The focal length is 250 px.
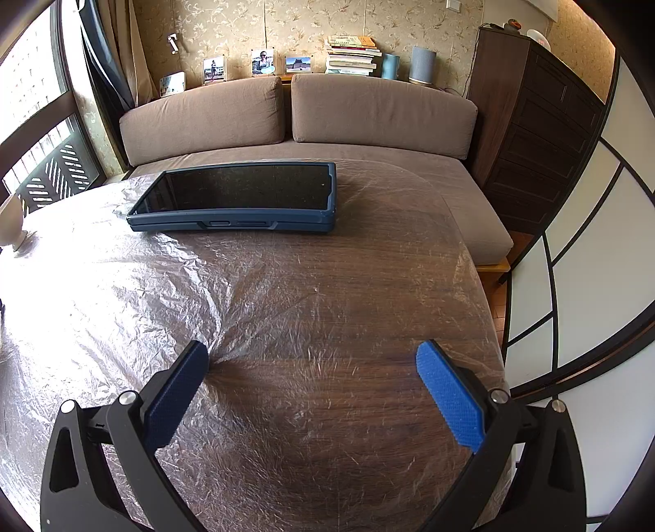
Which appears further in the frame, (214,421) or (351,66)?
(351,66)

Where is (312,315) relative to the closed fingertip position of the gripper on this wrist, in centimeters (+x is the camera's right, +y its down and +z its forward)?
(-0.4, -1.6, 1.4)

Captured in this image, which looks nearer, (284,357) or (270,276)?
(284,357)

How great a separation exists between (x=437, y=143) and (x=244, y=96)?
938mm

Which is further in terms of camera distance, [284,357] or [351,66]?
[351,66]

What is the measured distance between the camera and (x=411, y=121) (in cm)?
95.9

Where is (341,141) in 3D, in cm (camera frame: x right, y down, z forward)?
(10.9, -63.5, 105.7)

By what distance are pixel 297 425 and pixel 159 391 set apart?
0.213 ft

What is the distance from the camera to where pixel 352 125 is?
99.4 centimetres

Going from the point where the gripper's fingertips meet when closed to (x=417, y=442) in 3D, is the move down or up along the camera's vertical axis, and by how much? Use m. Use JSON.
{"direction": "down", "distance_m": 0.044}

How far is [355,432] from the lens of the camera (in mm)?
105

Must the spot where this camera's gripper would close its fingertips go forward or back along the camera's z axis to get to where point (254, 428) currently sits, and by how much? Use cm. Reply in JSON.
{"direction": "back", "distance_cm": 2.4}

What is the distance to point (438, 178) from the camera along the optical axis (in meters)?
0.945

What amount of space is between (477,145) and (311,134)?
0.890 meters

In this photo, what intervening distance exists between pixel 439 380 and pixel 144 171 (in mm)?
1474

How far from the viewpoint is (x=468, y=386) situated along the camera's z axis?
0.079 metres

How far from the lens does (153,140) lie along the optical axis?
3.251 ft

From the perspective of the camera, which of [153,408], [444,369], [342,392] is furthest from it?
[342,392]

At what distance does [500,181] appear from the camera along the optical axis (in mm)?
1027

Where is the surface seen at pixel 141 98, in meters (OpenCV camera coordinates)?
(-0.976, -0.998, 0.875)

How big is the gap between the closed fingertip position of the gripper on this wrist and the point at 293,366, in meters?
0.016

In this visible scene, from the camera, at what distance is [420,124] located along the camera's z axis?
965 mm

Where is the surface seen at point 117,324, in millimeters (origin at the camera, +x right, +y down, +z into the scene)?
(-136, 31, 132)

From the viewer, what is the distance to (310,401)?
0.115 meters

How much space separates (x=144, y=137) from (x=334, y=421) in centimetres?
151.1

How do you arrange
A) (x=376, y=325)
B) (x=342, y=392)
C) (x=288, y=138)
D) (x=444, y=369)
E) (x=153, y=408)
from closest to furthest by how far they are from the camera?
(x=153, y=408)
(x=444, y=369)
(x=342, y=392)
(x=376, y=325)
(x=288, y=138)

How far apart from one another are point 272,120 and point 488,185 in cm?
113.4
